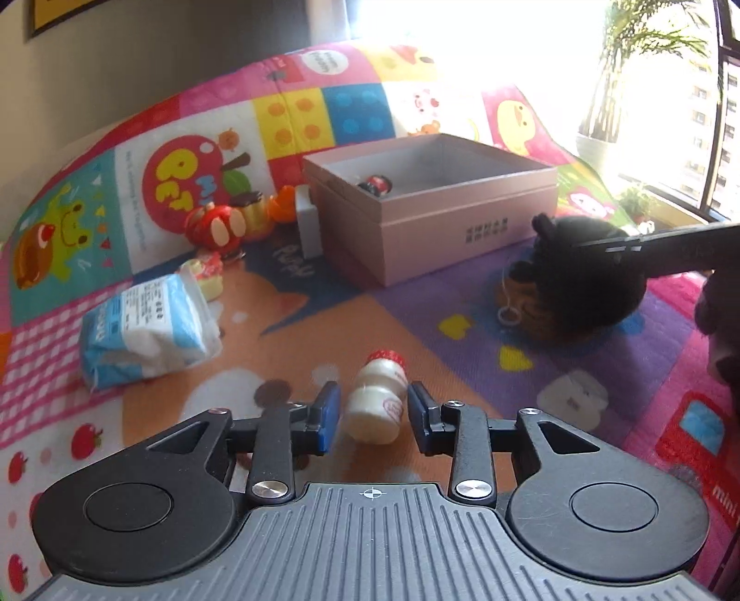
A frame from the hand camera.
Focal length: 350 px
Operator: Which one is less deep in the scene, the spot at 163,358 or the spot at 612,438?
Robot: The spot at 612,438
Operator: How far is the spot at 473,307 from me, looking through this camera?
Robot: 9.3 inches
Operator: i need the depth for the spot at 252,54
Robot: 35.0 inches
Operator: Camera distance of the spot at 578,139?
Robot: 53.4 inches
Operator: What's the distance from my viewpoint to the spot at 640,248?
Robot: 5.4 inches
Operator: Checking: how far is the spot at 264,120 from my camera right now?
Robot: 15.6 inches
